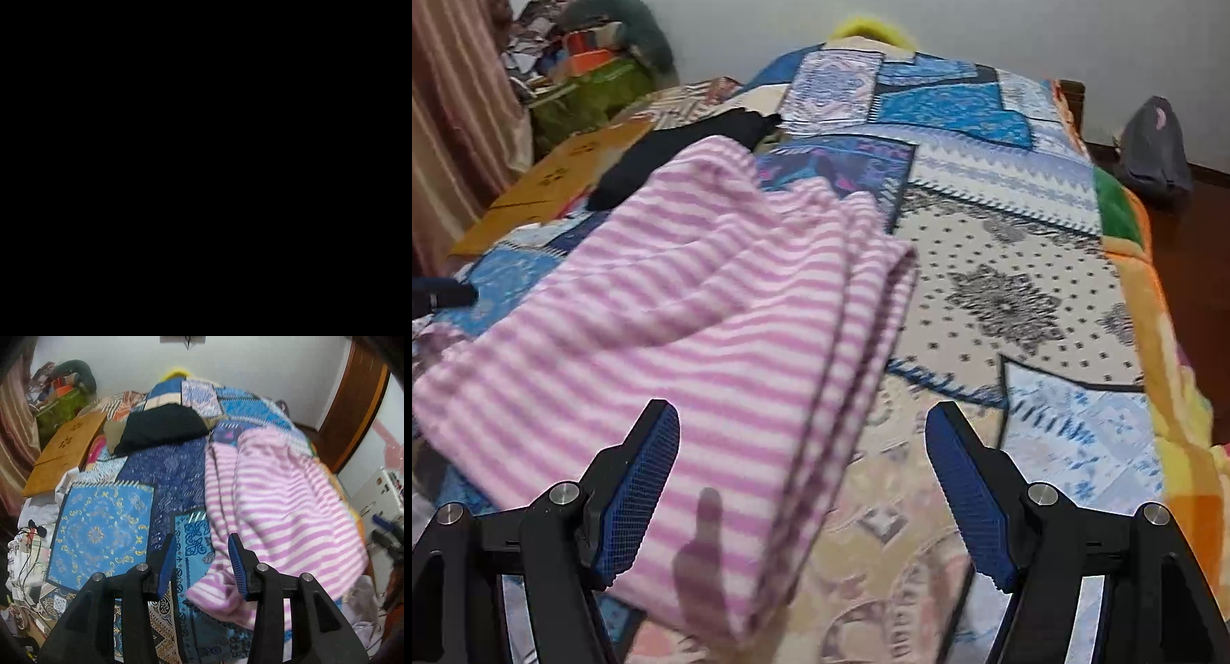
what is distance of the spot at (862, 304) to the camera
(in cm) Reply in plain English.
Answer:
I'd say 24.1 centimetres.
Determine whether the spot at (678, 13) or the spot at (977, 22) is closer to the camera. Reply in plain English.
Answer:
That's the spot at (977, 22).
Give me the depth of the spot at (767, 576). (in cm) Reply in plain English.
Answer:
The camera is 14.8 centimetres from the spot at (767, 576).
